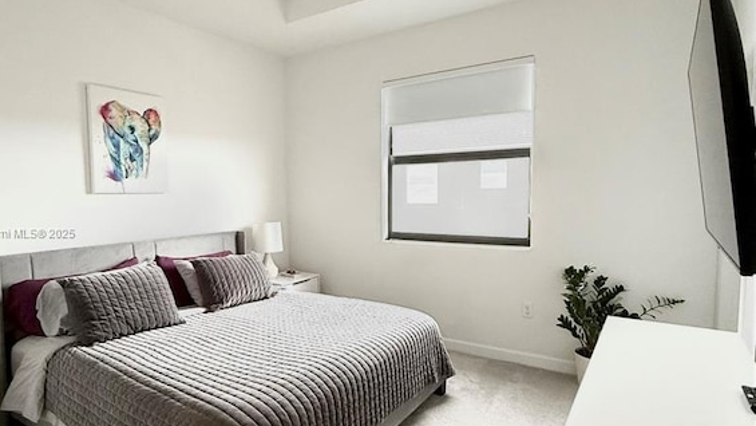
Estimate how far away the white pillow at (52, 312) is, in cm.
248.6
